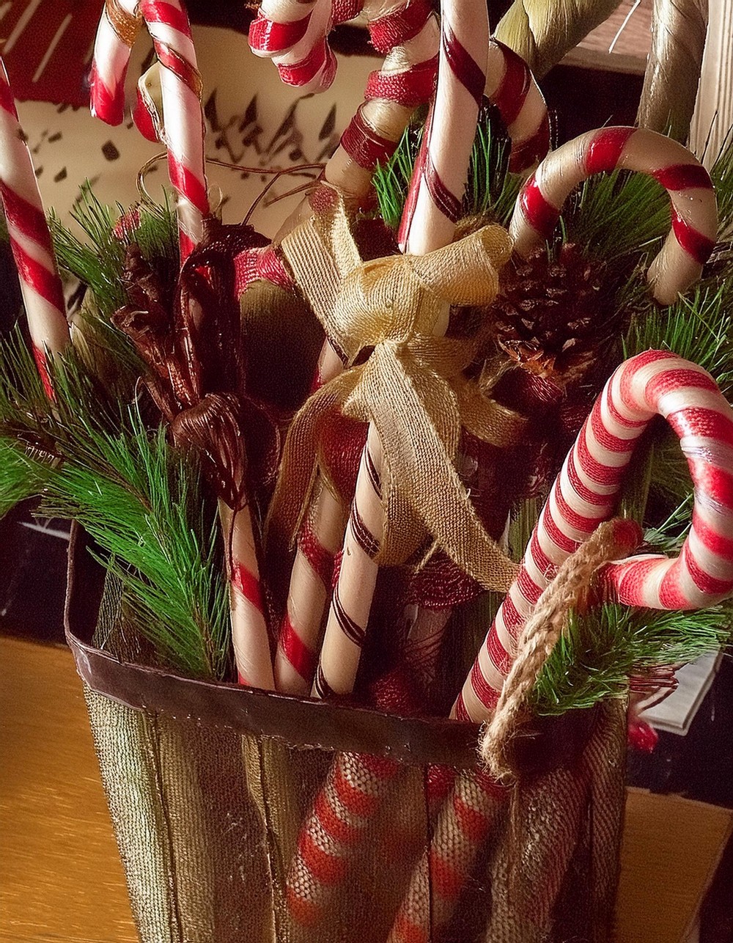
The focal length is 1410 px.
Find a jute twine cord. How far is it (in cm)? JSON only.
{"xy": [545, 640], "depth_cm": 56.5}
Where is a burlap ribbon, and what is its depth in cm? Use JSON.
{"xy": [402, 388], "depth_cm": 60.5}
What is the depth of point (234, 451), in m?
0.621
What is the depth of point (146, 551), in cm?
65.8
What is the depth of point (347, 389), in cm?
62.7
